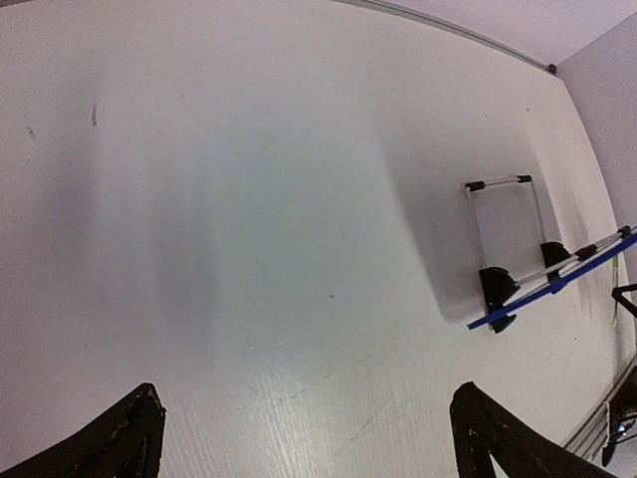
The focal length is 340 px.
the surface at (312, 149) observed depth (inches) = 12.3
the surface at (40, 291) distance from lens (inches) = 7.9
farther target (the surface at (89, 386), the surface at (278, 25)) = surface at (278, 25)
the surface at (301, 167) minus the surface at (493, 408) depth (inches) = 9.1
sensor-to-surface at (443, 209) distance (inches) = 13.9
